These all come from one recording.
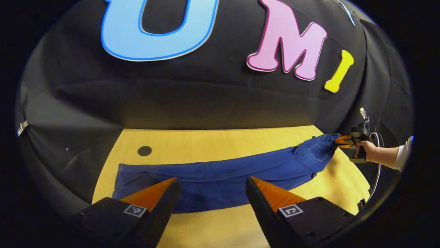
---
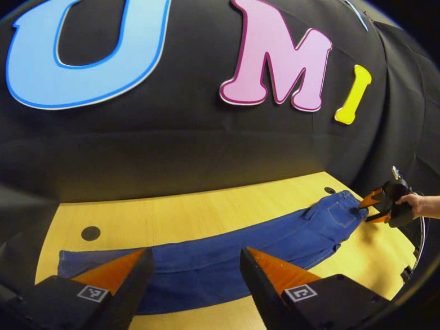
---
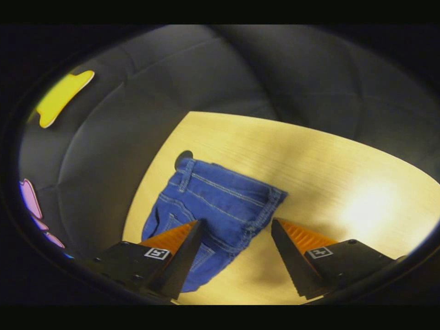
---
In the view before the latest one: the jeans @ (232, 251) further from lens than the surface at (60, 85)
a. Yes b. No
a
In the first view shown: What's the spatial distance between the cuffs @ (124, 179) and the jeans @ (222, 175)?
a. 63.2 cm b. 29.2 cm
b
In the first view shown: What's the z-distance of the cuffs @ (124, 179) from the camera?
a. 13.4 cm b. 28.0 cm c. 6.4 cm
b
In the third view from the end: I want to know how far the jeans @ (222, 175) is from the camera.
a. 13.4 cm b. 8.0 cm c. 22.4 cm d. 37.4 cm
d
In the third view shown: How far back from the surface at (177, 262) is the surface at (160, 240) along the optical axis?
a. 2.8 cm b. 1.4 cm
a
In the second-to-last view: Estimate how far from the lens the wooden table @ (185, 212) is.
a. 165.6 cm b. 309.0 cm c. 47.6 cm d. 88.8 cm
c
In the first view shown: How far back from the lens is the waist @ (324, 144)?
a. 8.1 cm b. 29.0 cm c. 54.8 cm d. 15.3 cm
c
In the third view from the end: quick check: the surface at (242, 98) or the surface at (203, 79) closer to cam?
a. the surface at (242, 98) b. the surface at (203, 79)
b
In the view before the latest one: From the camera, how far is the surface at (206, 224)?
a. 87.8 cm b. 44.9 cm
b
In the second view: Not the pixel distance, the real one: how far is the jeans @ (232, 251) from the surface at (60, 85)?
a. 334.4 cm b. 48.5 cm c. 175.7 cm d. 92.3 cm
b
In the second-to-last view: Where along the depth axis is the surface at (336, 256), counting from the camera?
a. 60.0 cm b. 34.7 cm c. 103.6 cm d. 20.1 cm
b
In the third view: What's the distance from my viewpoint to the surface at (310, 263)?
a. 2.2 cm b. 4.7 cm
b
